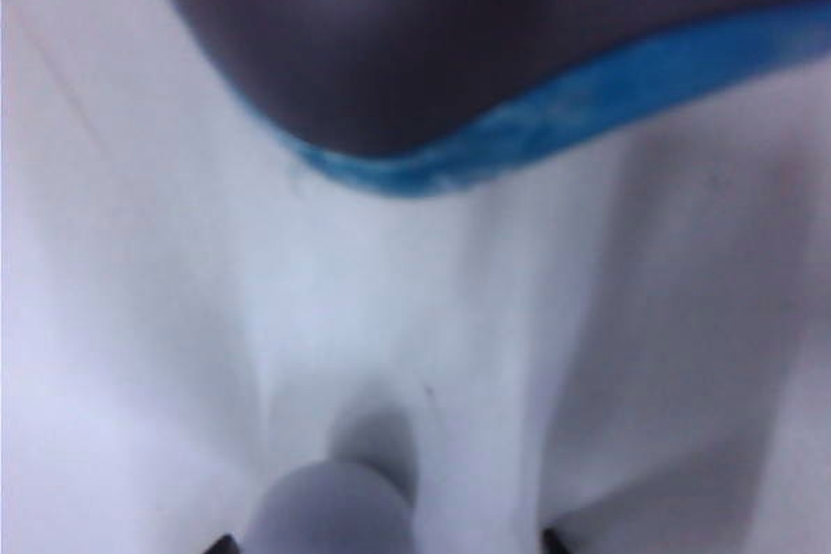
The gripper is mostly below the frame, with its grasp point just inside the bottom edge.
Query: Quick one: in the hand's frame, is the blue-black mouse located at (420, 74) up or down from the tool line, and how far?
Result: up: 6.5 centimetres
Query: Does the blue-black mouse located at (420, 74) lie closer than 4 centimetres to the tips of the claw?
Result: no
